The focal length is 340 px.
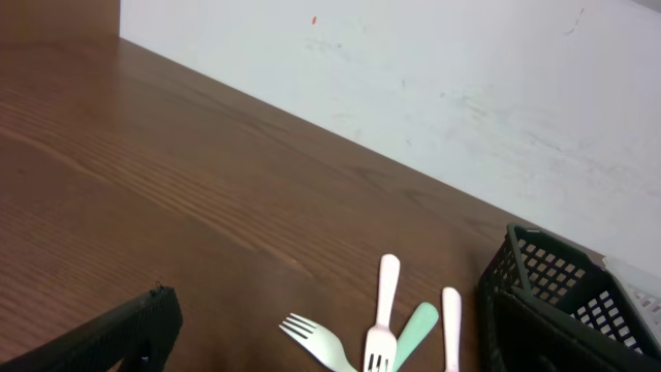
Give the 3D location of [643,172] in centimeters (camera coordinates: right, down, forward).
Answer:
(48.2, -2.2, 51.6)

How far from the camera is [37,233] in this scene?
264mm

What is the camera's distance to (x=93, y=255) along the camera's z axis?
26.6 cm

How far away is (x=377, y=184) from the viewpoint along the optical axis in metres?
0.533

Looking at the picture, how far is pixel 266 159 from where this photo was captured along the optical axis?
47.7 cm

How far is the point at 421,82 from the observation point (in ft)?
1.766

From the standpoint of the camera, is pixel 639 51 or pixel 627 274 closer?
pixel 639 51

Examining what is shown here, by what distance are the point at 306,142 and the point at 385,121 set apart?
0.474ft

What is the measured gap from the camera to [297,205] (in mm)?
418

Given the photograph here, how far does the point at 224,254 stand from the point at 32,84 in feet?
1.165

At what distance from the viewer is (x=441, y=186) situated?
24.07 inches

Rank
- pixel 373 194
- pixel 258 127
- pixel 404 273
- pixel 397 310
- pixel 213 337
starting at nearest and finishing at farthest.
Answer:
pixel 213 337, pixel 397 310, pixel 404 273, pixel 373 194, pixel 258 127

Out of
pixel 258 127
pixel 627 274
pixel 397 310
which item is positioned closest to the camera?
pixel 397 310

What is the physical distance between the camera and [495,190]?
23.52 inches

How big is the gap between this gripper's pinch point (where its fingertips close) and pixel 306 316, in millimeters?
217

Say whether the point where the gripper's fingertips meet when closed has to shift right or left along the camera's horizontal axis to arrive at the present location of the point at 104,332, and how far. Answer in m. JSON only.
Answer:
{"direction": "left", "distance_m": 0.046}

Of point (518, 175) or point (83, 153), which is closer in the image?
point (83, 153)

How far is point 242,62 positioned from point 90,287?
46.7cm

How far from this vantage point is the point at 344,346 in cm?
28.5

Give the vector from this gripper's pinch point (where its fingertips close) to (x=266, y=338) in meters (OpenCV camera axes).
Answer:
(-0.052, 0.087, 0.170)

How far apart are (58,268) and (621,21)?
0.673 m

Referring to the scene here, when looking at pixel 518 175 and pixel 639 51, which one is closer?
pixel 639 51

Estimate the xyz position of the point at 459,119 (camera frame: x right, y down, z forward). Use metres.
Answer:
(0.207, -0.111, 0.551)

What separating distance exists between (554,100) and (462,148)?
148 millimetres

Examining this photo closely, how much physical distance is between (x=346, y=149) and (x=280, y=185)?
19.3cm

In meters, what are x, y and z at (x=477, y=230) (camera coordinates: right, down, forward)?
(0.228, 0.070, 0.529)

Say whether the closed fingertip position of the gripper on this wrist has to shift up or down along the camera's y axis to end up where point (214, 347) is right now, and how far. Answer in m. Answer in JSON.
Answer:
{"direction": "down", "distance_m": 0.084}
